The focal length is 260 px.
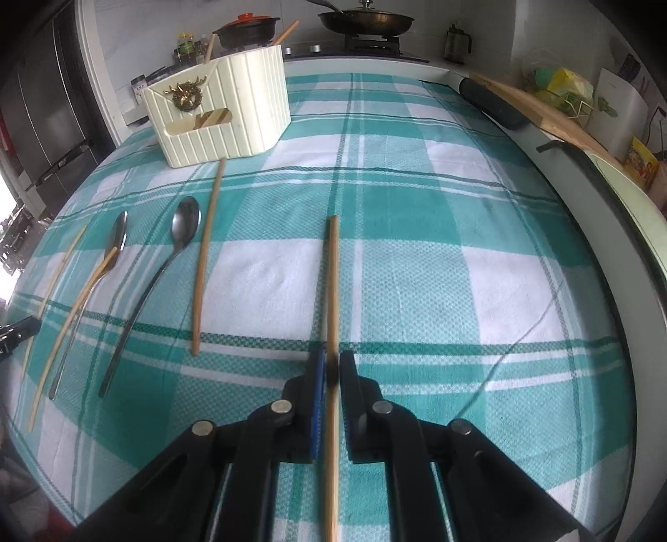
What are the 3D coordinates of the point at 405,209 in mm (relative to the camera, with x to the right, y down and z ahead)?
(62, -63, 194)

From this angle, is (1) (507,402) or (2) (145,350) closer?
(1) (507,402)

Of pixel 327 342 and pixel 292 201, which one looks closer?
pixel 327 342

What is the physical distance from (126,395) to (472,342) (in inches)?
8.84

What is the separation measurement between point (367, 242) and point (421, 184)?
95mm

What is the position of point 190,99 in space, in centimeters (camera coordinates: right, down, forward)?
(-14.8, -20.1, 18.7)

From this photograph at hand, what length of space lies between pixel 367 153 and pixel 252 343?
0.727 ft

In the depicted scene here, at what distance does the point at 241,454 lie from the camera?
5.0 centimetres

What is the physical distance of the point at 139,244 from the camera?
195mm

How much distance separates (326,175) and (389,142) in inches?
4.12

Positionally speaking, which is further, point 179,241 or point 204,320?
point 179,241

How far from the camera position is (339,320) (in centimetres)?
14.5

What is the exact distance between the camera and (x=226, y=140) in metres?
0.239

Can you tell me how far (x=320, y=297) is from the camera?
155mm

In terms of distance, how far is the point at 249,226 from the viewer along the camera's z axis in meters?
0.193

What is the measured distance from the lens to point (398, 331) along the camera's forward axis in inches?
5.51

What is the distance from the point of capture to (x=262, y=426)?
0.197 ft

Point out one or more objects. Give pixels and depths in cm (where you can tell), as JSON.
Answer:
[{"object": "spoon", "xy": [183, 227], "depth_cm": 18.5}, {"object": "pan", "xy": [367, 21]}, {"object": "cream ribbed holder", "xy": [234, 112], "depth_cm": 20.9}, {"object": "loose chopstick", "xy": [203, 258], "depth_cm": 17.6}]
